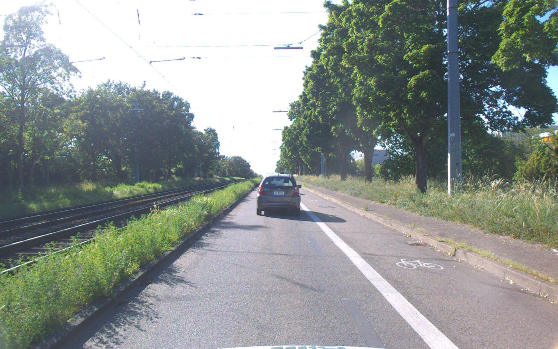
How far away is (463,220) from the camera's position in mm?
13326

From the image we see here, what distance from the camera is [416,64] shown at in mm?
19098

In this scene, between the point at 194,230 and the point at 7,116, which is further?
the point at 7,116

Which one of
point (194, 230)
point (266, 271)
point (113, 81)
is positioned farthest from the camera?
point (113, 81)

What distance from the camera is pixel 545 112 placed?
19723 millimetres

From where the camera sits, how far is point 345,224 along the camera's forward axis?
1434 cm

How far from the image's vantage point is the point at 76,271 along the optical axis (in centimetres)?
560

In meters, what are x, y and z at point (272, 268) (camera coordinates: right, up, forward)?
(-0.18, -1.49, 7.62)

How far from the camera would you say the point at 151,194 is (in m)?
33.8

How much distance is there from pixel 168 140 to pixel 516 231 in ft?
218

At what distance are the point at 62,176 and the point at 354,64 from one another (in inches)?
1682

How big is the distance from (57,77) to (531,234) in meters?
35.3

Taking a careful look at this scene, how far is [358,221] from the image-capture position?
50.5 ft

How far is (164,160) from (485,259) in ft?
233

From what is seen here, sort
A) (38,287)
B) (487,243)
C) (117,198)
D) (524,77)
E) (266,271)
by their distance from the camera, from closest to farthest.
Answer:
1. (38,287)
2. (266,271)
3. (487,243)
4. (524,77)
5. (117,198)

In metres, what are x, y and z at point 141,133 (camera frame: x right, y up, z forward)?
(-17.80, 4.51, 58.69)

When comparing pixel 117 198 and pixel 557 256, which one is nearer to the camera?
pixel 557 256

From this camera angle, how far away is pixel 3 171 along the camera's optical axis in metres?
43.0

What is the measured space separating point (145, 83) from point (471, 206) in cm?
5855

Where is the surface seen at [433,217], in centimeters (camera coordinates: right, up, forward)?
(471, -138, 1473)

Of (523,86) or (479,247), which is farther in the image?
(523,86)

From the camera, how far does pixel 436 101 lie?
2073 centimetres

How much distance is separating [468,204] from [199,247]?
7.85 metres
